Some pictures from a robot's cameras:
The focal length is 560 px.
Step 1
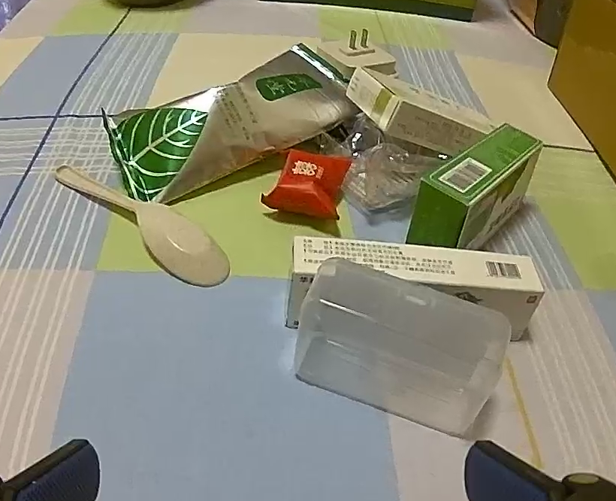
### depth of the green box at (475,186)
28.7 cm

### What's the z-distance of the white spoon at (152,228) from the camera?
29.4 cm

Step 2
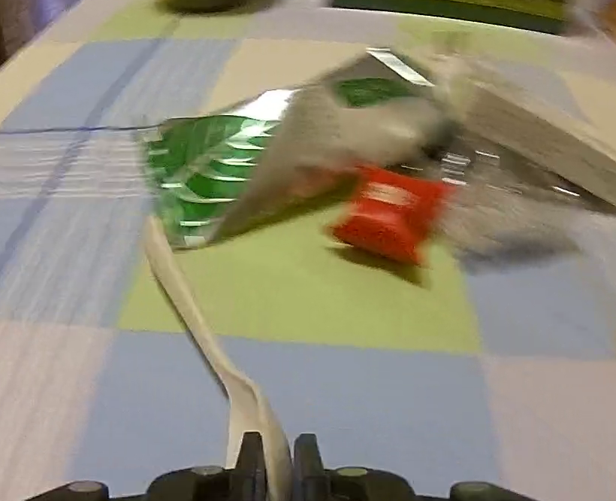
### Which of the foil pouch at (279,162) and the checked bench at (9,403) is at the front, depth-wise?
the checked bench

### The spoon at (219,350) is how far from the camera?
20.6 cm

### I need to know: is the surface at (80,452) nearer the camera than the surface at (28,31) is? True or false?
true

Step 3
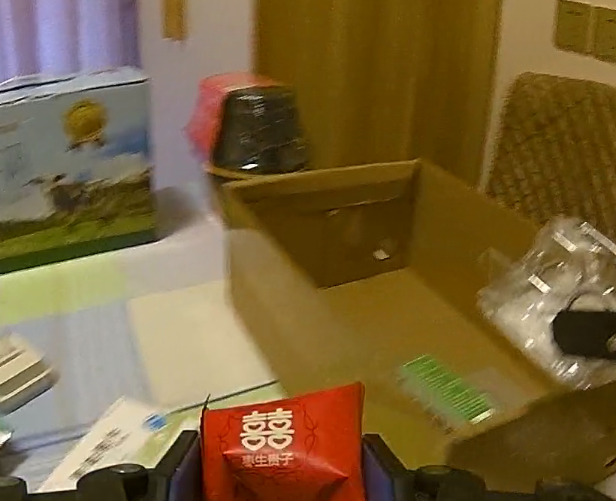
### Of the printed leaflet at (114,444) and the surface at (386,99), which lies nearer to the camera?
the printed leaflet at (114,444)

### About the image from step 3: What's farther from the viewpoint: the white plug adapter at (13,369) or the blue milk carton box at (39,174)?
the blue milk carton box

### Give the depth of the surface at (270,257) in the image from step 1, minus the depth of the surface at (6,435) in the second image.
13.8 cm

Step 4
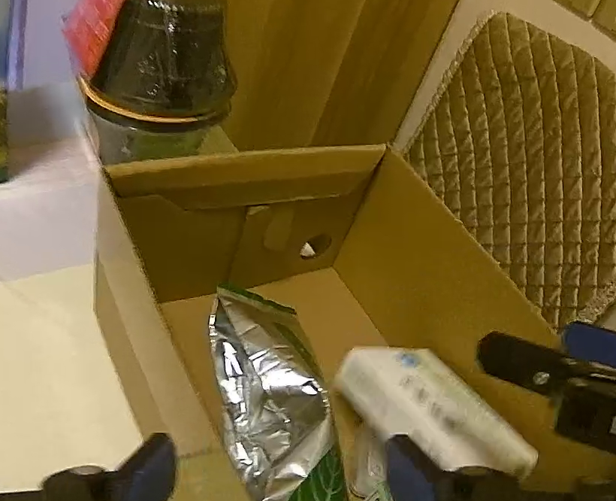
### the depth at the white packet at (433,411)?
32.8 cm

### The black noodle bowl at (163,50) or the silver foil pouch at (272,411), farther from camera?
the black noodle bowl

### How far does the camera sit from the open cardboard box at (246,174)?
34.5 cm

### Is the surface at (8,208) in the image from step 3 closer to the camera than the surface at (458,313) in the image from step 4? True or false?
false

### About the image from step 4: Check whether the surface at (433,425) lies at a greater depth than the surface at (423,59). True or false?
false

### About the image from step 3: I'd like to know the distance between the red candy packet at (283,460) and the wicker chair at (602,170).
82.6 cm

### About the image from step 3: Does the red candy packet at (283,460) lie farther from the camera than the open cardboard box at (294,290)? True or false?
false

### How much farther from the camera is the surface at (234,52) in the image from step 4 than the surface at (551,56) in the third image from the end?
18.5 cm

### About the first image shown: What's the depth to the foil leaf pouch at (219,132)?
34.4 cm

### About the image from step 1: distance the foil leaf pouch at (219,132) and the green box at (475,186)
15.9 cm

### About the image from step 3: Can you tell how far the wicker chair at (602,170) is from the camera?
78.6 cm

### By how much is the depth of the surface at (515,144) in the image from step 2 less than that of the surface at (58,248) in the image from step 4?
13.0 cm

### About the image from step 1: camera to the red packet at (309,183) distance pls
33.0 cm

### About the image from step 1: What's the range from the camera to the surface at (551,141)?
45.7 cm

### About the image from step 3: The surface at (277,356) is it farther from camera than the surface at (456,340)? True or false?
false

